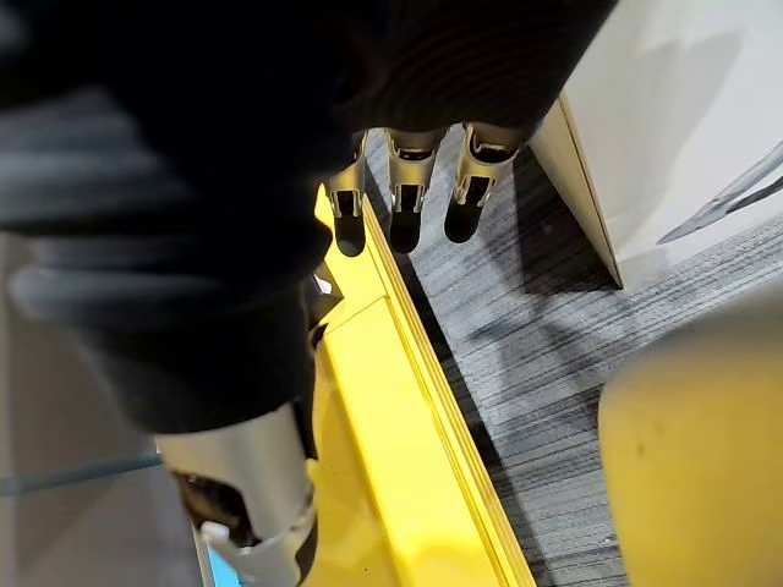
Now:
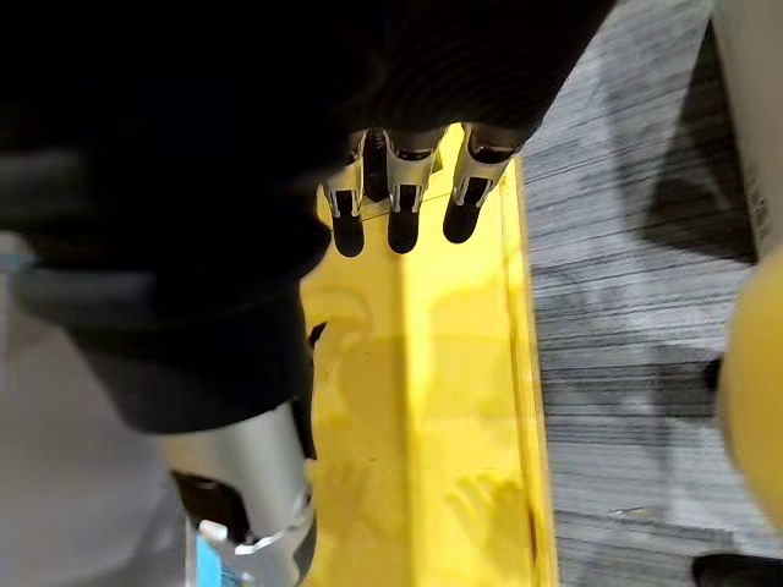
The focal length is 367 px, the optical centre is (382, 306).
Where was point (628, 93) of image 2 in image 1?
hidden
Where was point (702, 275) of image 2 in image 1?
[582, 309]
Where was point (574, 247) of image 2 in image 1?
[480, 314]
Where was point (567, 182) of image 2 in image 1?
[453, 268]
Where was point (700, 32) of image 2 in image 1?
hidden
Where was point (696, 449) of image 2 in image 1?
hidden
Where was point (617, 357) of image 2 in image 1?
[549, 397]
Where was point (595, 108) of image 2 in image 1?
hidden
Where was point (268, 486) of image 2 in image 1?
on the gripper
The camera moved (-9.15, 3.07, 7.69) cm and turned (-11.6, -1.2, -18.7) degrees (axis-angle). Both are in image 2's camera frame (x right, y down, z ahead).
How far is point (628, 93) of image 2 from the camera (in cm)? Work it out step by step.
Match in image 1: hidden, so can't triangulate
Depth by eye: about 49.8 cm
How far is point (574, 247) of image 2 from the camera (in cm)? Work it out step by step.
Match in image 1: (480, 314)
Lens distortion: small
Corrected for the turn = (480, 314) rotated by (11.6, 1.2, 18.7) degrees = (493, 273)
Disparity in x = 493 - 574 = -81 px
Pixels from centre = 493 - 382 = 111 px
Depth = (focal length * move right - pixels from centre * move ahead) / disparity = (367 * (-9.15) - 111 * 7.69) / (-81) = (-3358.05 - 853.59) / (-81) = -4211.64 / (-81) = 52.0 cm
